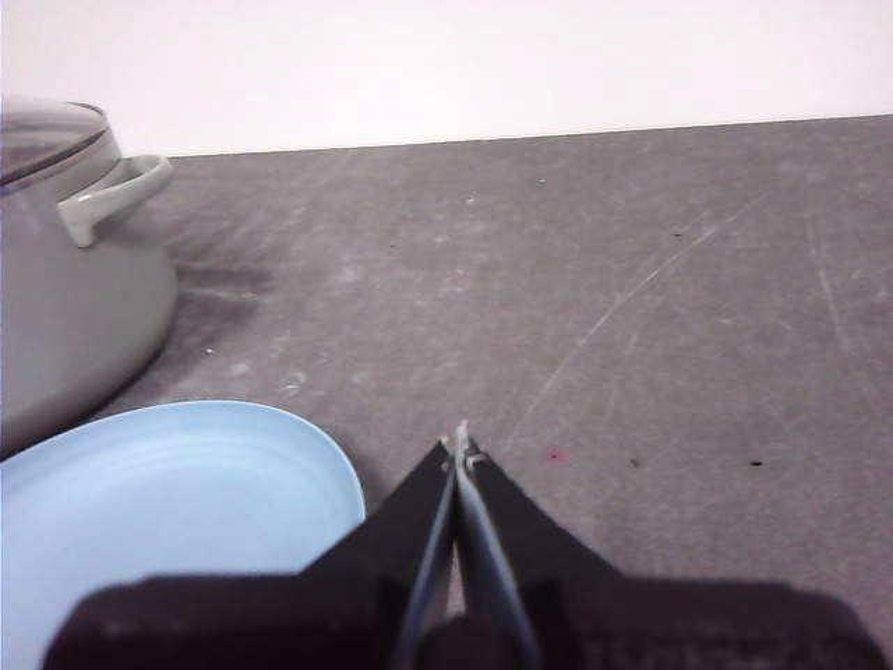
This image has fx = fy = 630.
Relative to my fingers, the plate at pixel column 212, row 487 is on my left.
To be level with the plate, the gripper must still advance 13.4cm.
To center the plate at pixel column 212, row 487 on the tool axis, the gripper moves 11.4cm to the left and 10.2cm down.
